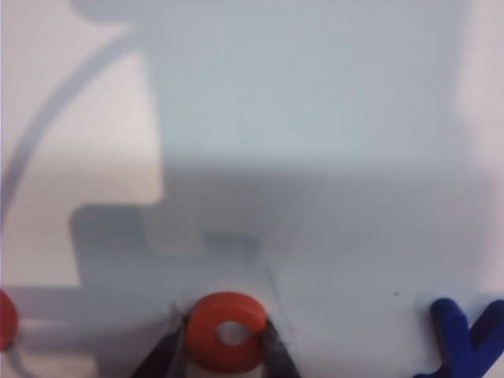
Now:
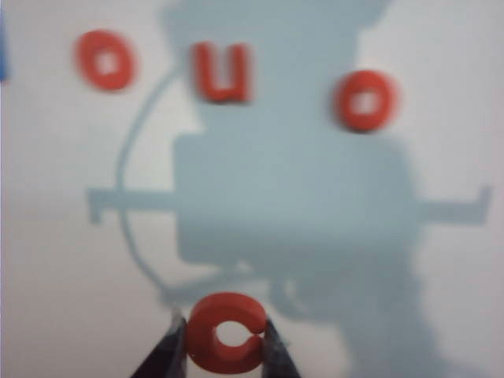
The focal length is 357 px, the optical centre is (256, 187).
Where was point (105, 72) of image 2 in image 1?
out of view
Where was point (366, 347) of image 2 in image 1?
out of view
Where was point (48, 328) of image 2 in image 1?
out of view
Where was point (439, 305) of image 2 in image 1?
out of view
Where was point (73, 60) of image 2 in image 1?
out of view
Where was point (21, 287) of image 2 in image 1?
out of view
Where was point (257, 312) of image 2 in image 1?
on the gripper
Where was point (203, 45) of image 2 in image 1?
out of view
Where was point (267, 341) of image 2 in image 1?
on the gripper
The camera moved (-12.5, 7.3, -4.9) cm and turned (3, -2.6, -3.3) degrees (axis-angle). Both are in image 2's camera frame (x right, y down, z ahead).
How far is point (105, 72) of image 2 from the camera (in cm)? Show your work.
Same point in image 1: out of view, so can't triangulate
Estimated depth ≈ 15.8 cm
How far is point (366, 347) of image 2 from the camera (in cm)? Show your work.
Same point in image 1: out of view, so can't triangulate
Estimated depth ≈ 19.0 cm
